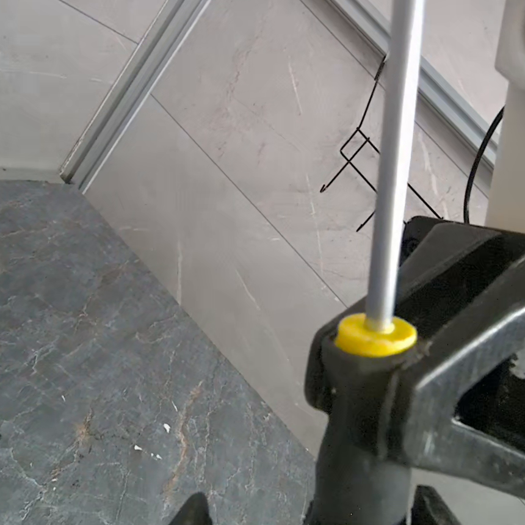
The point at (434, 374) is thirteen inches above the table.
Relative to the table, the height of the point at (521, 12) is sixteen inches.
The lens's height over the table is fourteen inches.
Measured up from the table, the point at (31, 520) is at zero inches.
